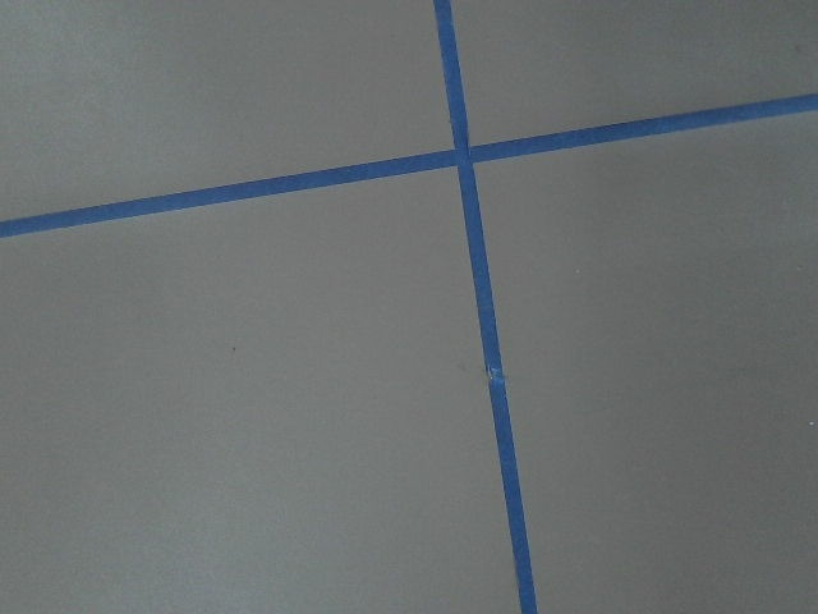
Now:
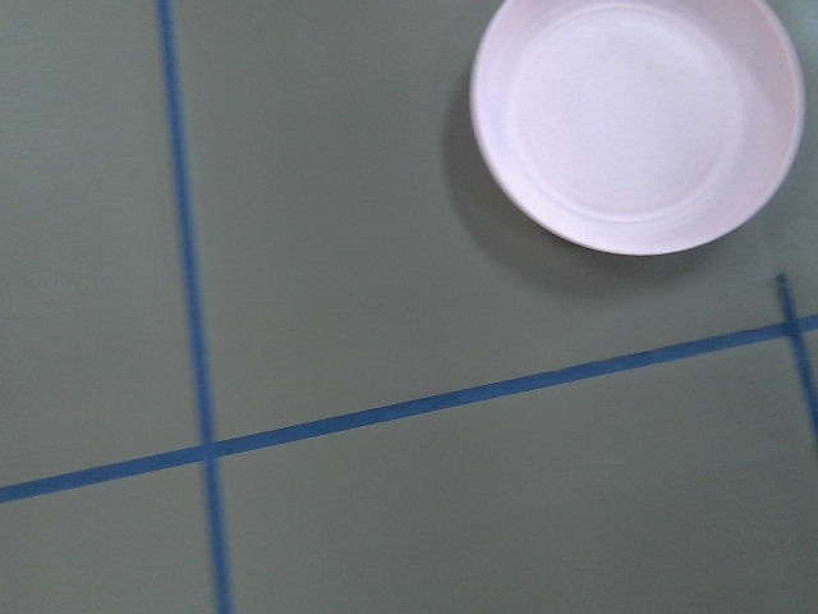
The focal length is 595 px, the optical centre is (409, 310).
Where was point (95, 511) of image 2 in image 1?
[271, 224]
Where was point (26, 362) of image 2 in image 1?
[189, 58]
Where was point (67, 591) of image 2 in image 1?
[243, 304]
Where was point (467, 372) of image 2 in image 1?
[691, 98]
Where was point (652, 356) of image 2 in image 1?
out of view
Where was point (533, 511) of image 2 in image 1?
[748, 255]
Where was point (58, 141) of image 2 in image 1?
out of view
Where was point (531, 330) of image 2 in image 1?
[770, 54]
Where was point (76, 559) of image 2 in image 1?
[251, 273]
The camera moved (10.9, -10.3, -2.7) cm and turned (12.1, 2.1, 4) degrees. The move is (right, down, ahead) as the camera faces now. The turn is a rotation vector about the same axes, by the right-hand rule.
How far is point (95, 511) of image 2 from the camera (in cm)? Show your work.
Same point in image 1: (271, 224)
Lens distortion: small
With the camera's turn undone = (271, 224) rotated by (-12.1, -2.1, -4) degrees = (247, 361)
Parallax in x = 247 - 95 = 152 px
Pixels from centre = 247 - 409 = -162 px
Depth = (focal length · move right - pixels from centre · move ahead) / parallax = (595 · 10.9 - (-162) · (-2.7)) / 152 = (6485.5 - 437.4) / 152 = 6048.1 / 152 = 39.8 cm
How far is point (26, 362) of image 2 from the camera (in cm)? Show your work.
Same point in image 1: (189, 58)
Lens distortion: small
With the camera's turn undone = (189, 58) rotated by (-12.1, -2.1, -4) degrees = (166, 209)
Parallax in y = 209 - 362 = -153 px
Pixels from centre = 209 - 310 = -101 px
Depth = (focal length · move down - pixels from centre · move ahead) / parallax = (595 · (-10.3) - (-101) · (-2.7)) / (-153) = (-6128.5 - 272.7) / (-153) = -6401.2 / (-153) = 41.8 cm
